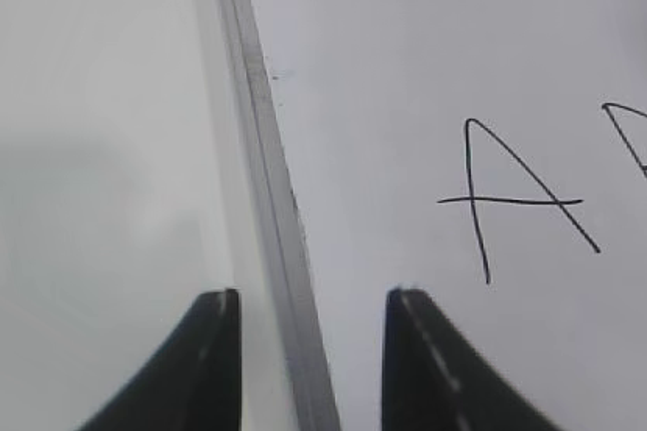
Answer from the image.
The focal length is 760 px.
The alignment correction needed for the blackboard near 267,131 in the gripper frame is 2.0 cm left and 6.2 cm down.
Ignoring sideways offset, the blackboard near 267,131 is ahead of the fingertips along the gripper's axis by 27.5 cm.
